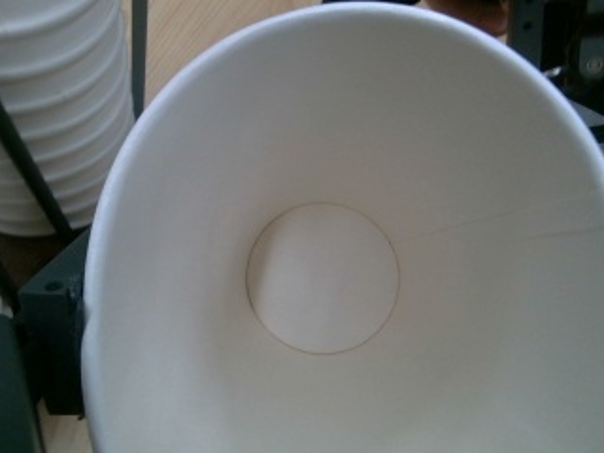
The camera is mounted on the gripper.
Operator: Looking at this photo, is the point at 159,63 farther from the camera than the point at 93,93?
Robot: yes
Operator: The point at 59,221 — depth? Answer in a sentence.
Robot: From the lens, the point at 59,221 is about 17.6cm away.
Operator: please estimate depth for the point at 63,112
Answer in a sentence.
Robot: The z-distance from the camera to the point at 63,112 is 13.6cm.
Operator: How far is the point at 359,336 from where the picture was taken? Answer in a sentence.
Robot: The point at 359,336 appears at a camera distance of 14.7cm.
